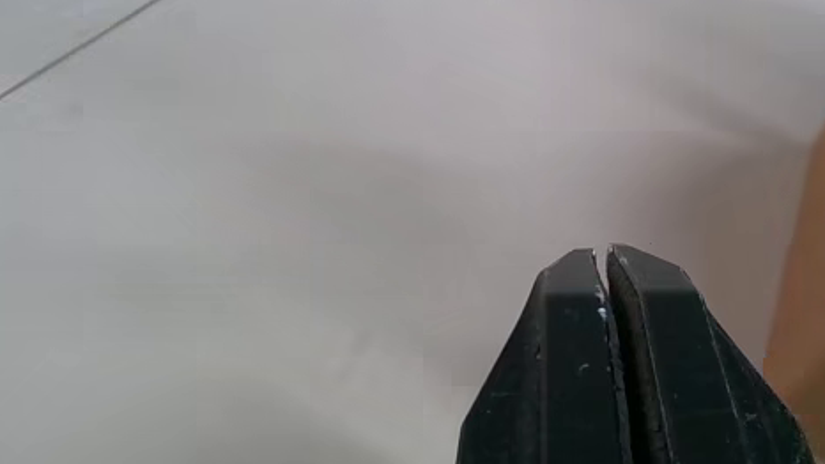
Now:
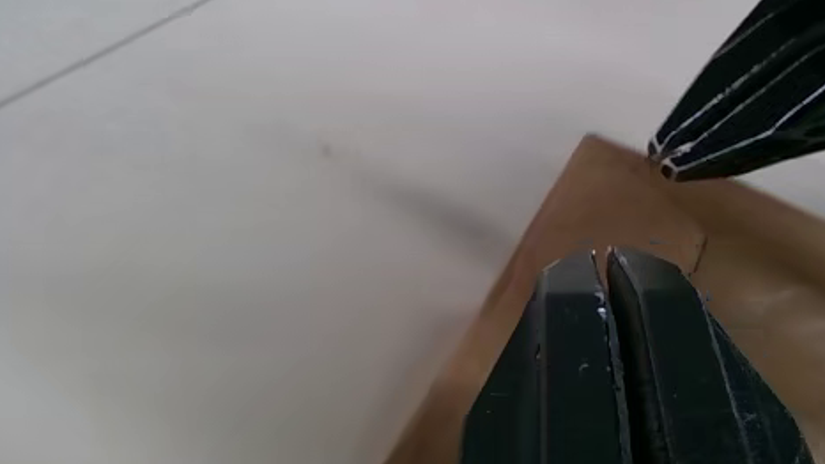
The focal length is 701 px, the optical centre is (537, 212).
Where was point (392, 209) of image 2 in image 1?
[661, 40]
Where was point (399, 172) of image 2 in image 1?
[655, 5]
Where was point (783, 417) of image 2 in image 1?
on the gripper
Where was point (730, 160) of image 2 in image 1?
moved
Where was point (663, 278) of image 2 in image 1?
on the gripper
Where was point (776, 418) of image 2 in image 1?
on the gripper
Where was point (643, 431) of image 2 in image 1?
on the gripper
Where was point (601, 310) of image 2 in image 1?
on the gripper
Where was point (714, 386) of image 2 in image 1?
on the gripper
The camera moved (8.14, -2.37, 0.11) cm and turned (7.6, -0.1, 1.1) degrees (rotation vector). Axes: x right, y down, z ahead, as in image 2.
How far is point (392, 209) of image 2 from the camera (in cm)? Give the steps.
Same point in image 1: (661, 40)
Lens distortion: small
Without the rotation = (661, 40) rotated by (-7.6, 0.1, -1.1) degrees = (657, 134)
Shift in x = 657 - 392 = 265 px
Pixels from centre = 657 - 537 = 120 px
Depth = (focal length · move right - pixels from centre · move ahead) / shift = (701 · 8.14 - 120 · 0.11) / 265 = (5706.14 - 13.2) / 265 = 5692.94 / 265 = 21.5 cm
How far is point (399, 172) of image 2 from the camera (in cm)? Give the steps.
Same point in image 1: (655, 5)
Lens distortion: small
Without the rotation = (655, 5) rotated by (-7.6, 0.1, -1.1) degrees = (650, 101)
Shift in x = 650 - 399 = 251 px
Pixels from centre = 650 - 537 = 113 px
Depth = (focal length · move right - pixels from centre · move ahead) / shift = (701 · 8.14 - 113 · 0.11) / 251 = (5706.14 - 12.43) / 251 = 5693.71 / 251 = 22.7 cm
